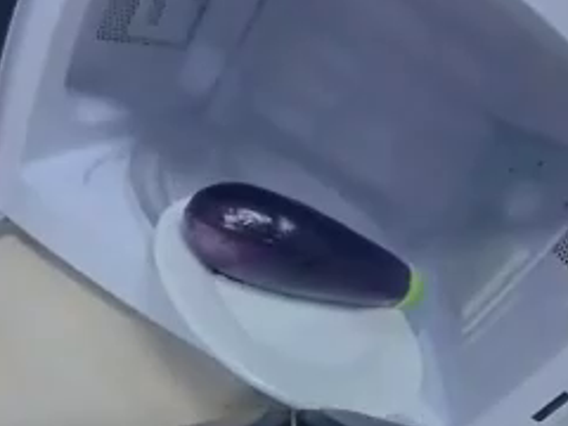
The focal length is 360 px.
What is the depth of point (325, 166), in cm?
39.9
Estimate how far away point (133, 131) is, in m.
0.253
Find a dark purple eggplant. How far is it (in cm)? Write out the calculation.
Location: (299, 247)
Edges: (281, 297), (314, 209)
Span in pixels = √((314 - 281)² + (297 - 209)²) = 94 px
True span ≈ 4.2 cm
Distance from the camera = focal length · true span / span in pixels = 360 · 4.2 / 94 = 16.1 cm
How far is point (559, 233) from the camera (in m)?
0.191
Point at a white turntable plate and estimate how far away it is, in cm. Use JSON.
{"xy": [304, 346], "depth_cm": 14.7}
